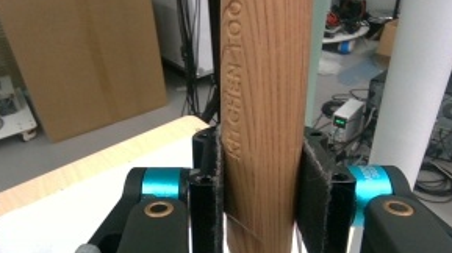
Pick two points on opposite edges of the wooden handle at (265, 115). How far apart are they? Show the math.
True size ≈ 2.1 cm
Edge pixels: (223, 113), (303, 117)
Apparent size = √((303 − 223)² + (117 − 113)²) = 80 px
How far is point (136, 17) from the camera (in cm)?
184.0
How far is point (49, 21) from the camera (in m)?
1.622
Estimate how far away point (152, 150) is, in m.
0.686
